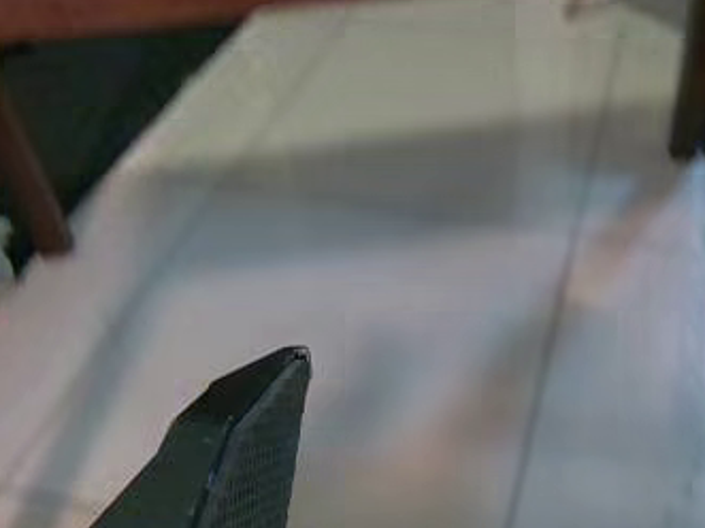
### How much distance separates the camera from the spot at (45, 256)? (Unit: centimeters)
126.2 centimetres

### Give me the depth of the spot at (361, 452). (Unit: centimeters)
94.6 centimetres

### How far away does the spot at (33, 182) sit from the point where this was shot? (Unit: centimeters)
118.3 centimetres

